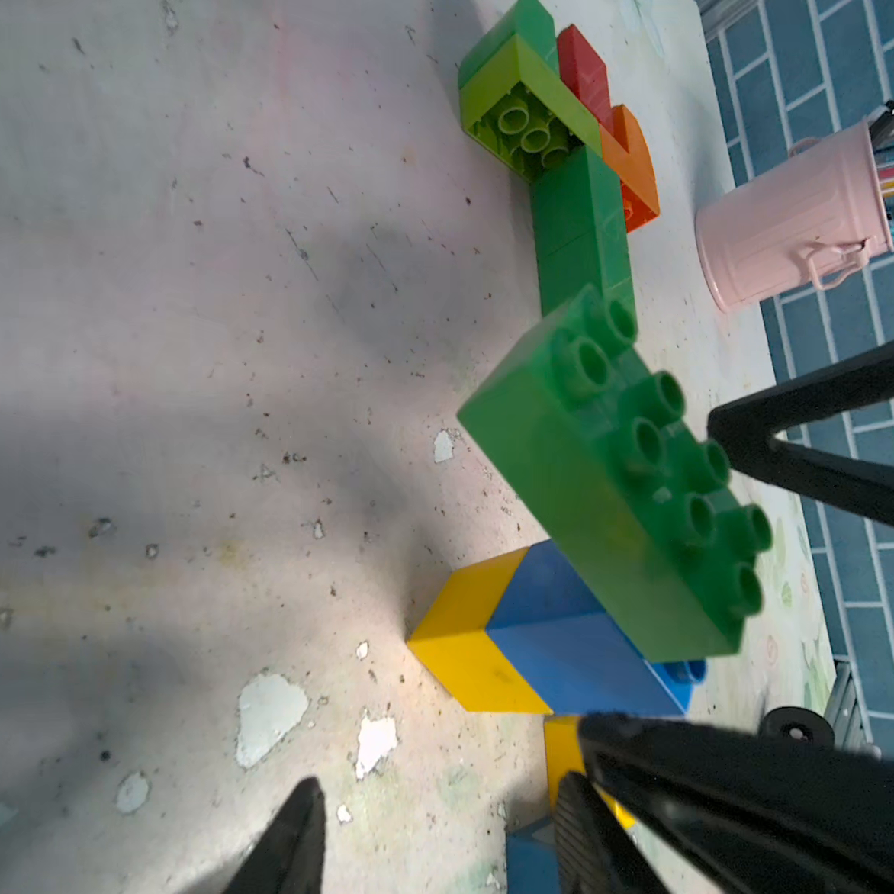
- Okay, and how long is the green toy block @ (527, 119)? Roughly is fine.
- Looks like 0.06 m.
